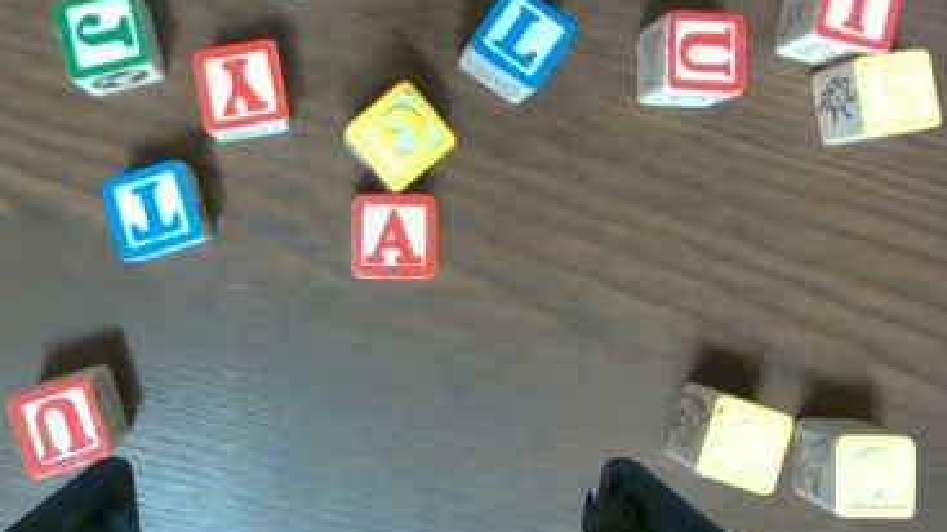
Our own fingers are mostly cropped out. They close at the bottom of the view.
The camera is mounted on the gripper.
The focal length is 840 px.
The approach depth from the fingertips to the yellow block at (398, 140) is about 21.5 cm.
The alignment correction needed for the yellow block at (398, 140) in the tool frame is 1.6 cm to the right and 4.0 cm down.
